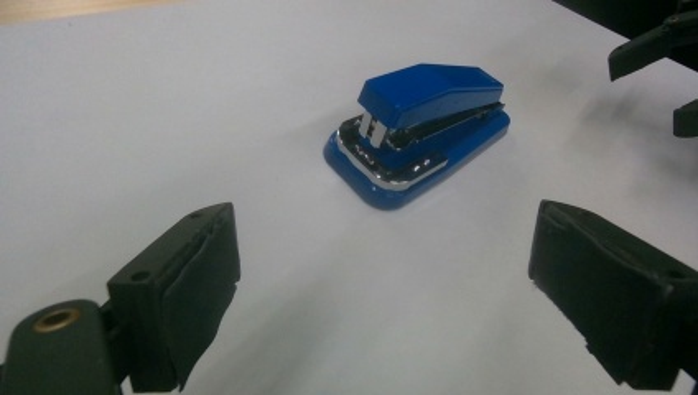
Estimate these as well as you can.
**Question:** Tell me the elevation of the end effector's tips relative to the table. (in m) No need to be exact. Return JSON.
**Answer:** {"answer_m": 0.06}

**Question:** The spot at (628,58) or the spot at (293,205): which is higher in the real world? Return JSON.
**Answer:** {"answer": "spot at (628,58)"}

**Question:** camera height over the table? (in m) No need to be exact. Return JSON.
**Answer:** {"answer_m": 0.15}

